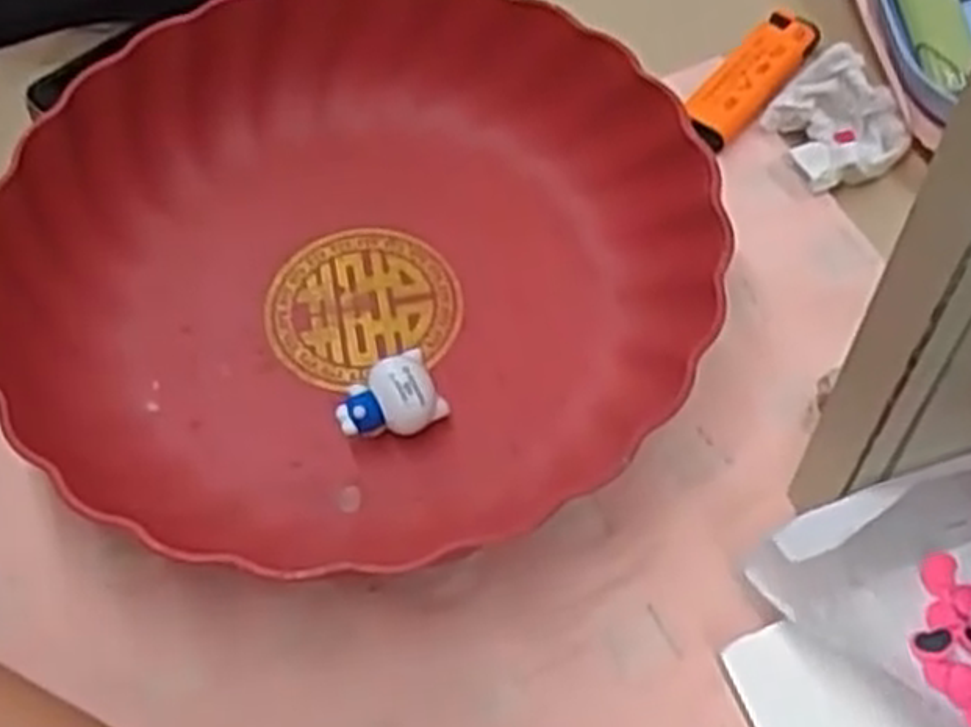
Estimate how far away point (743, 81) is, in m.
0.476
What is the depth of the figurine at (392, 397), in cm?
39.4
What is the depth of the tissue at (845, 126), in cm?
46.0
